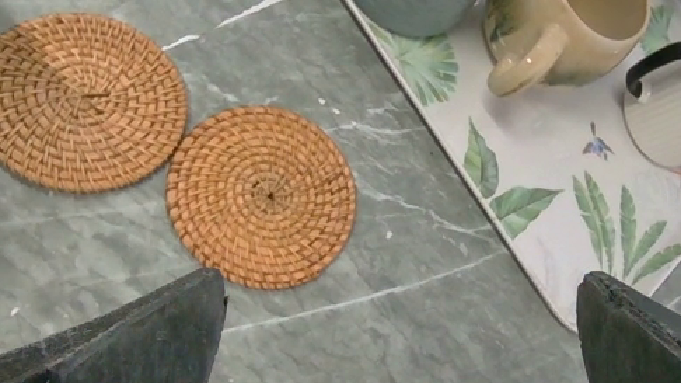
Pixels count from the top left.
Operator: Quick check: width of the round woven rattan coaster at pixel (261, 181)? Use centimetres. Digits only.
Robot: 10.5
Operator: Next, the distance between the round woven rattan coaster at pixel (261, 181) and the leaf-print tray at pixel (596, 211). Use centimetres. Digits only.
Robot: 25.3
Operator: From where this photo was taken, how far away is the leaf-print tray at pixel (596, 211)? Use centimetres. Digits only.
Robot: 46.2
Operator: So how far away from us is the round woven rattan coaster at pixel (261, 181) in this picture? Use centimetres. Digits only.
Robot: 34.5
